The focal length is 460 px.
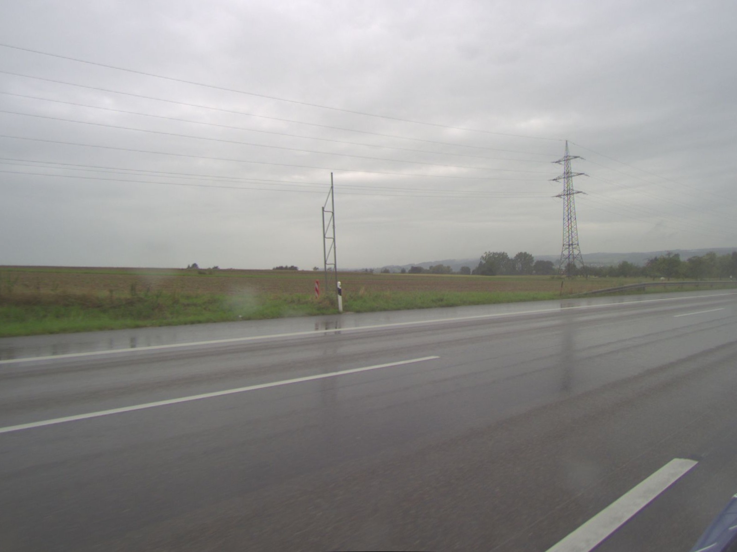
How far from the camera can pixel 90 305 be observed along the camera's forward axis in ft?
45.8

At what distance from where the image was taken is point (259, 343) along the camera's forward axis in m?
9.30

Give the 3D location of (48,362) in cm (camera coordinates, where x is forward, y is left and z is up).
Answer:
(720, 491, -128)

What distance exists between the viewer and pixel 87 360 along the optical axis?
24.9ft

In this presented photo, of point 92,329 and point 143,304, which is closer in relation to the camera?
point 92,329

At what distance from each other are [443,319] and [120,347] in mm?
8757

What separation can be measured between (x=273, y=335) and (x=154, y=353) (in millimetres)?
2850

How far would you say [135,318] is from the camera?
46.8 ft

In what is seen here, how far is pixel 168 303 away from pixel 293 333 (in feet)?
23.6

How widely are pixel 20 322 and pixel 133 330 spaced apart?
3.55 m

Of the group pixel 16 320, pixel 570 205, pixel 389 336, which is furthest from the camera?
pixel 16 320

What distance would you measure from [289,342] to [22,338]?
19.5ft

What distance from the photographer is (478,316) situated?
1484 centimetres

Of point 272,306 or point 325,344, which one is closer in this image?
point 325,344

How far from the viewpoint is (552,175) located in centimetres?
194

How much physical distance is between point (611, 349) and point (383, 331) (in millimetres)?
4900

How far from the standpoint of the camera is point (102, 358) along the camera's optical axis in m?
7.67

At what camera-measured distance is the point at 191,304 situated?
1599 centimetres

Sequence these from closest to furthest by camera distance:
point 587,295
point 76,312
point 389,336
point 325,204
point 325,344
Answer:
point 325,344
point 389,336
point 76,312
point 325,204
point 587,295

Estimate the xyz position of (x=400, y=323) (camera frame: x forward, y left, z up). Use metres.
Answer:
(12.83, -0.90, -1.29)

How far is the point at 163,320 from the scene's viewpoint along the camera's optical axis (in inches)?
506

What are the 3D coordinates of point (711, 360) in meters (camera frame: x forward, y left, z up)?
(7.66, -5.85, -1.38)

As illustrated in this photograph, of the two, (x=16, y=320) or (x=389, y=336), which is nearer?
(x=389, y=336)
